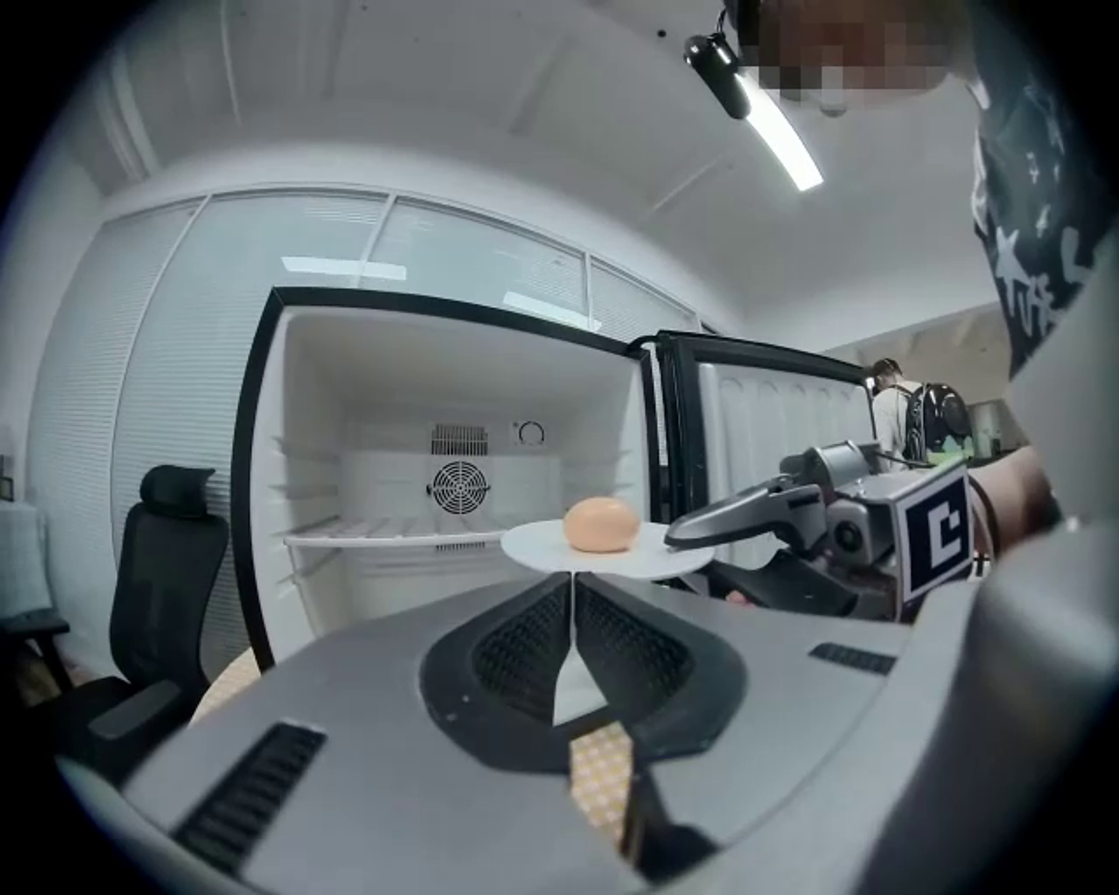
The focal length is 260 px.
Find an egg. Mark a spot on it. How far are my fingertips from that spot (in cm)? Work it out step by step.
Where the fingertips would meet: pixel (581, 566), depth ≈ 11.0 cm
Egg: pixel (600, 523), depth ≈ 18.4 cm
Forward = object depth - fingertip depth = 18.4 - 11.0 = 7.4 cm
Right of the fingertips ≈ 1.8 cm
Down from the fingertips ≈ 0.3 cm
Straight-line distance = √(forward² + right² + down²) = √(7.4² + 1.8² + 0.3²) = 7.6 cm
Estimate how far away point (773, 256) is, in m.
1.96
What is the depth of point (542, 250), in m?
1.25
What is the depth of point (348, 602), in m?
0.28
